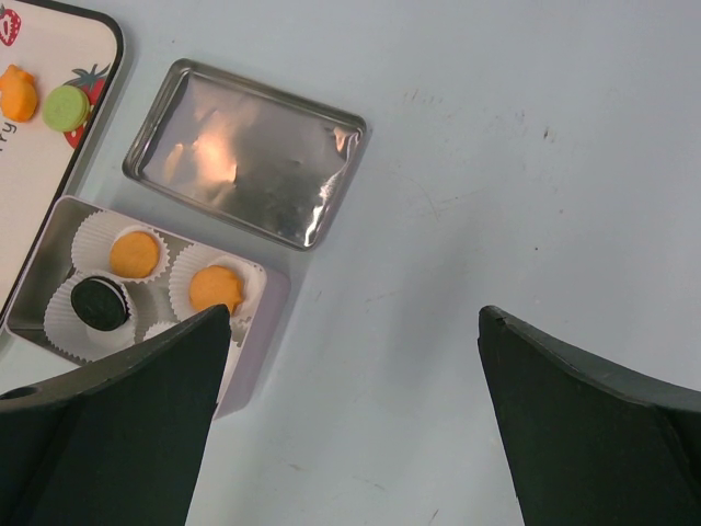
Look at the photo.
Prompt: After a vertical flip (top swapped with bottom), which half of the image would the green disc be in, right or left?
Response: left

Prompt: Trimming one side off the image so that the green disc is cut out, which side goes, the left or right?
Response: left

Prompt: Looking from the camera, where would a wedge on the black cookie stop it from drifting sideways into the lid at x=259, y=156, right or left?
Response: right

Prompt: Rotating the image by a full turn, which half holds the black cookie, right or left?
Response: left

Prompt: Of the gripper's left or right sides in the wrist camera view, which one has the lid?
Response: left

